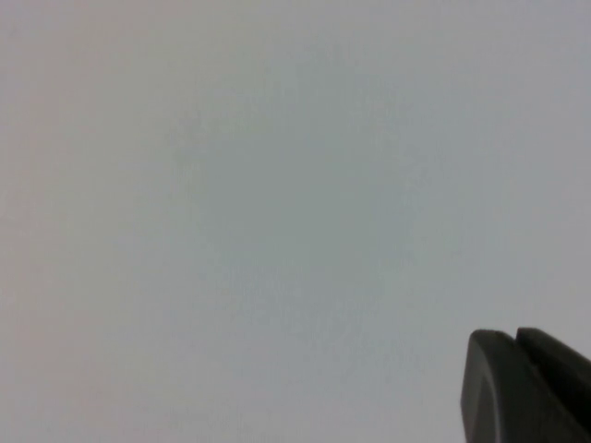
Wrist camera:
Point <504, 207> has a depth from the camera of 318 mm.
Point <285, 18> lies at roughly 322 mm from the camera.
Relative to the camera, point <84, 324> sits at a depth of 323 mm.
